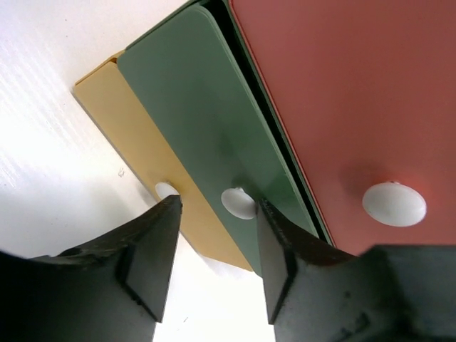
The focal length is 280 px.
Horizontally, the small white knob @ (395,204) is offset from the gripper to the right.
